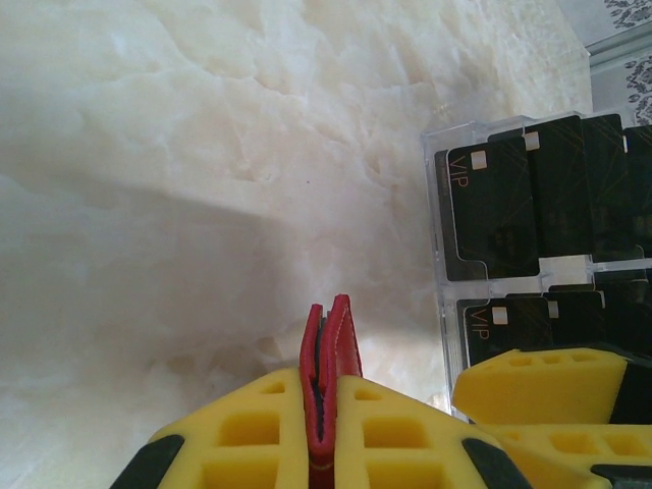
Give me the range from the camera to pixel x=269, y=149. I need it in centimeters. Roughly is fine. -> 17cm.
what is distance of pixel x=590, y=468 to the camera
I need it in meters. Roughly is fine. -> 0.10m.
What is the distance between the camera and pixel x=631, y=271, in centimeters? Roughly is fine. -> 25cm.
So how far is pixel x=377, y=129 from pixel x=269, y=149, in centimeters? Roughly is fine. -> 8cm.
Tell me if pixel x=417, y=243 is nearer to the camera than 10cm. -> No.
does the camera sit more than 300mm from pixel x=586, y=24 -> Yes.
